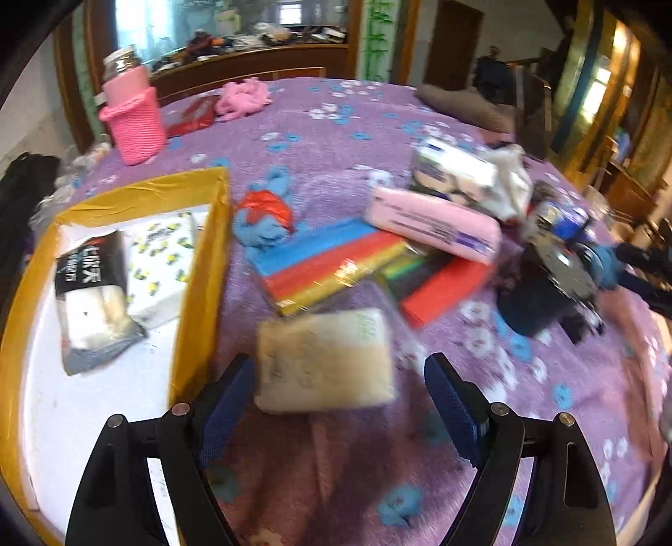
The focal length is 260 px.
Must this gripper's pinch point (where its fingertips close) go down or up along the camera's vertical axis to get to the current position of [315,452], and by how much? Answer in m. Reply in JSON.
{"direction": "down", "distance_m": 0.048}

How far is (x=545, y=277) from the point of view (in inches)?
4.54

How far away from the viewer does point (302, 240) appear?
15.5 centimetres

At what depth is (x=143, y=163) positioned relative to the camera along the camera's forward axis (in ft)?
0.850

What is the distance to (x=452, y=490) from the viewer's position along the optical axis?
98mm

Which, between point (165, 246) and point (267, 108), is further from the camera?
point (267, 108)

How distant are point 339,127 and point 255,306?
0.929ft

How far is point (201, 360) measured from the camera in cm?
11.5

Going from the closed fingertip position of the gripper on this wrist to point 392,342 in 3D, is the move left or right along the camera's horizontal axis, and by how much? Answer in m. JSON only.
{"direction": "right", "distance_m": 0.031}

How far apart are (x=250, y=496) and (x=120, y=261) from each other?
0.179 metres

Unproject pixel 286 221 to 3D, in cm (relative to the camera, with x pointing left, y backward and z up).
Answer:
(3.5, -16.6, 4.4)

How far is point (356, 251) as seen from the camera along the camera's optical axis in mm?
147

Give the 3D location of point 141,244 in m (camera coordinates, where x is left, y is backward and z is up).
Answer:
(0.146, -0.149, 0.032)

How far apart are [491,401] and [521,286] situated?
0.241 ft

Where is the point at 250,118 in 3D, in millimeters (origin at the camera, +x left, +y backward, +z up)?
(137, -322, 263)

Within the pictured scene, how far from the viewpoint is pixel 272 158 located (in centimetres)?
25.1

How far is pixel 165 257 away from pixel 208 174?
7.0 cm

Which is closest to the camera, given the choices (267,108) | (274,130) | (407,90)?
(274,130)

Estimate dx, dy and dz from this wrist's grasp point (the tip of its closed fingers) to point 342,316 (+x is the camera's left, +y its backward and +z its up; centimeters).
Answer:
(-0.2, -0.3, 2.1)

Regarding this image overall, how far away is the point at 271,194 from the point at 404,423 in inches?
6.67

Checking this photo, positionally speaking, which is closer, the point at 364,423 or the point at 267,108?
the point at 364,423

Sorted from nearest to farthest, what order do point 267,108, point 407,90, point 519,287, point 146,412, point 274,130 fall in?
point 146,412
point 519,287
point 274,130
point 267,108
point 407,90

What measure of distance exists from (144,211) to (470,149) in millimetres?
421

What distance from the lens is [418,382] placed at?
13.5 centimetres

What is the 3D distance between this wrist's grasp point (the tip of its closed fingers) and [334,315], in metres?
0.021

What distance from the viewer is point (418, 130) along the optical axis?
0.331 meters

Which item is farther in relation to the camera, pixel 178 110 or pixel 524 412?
pixel 178 110
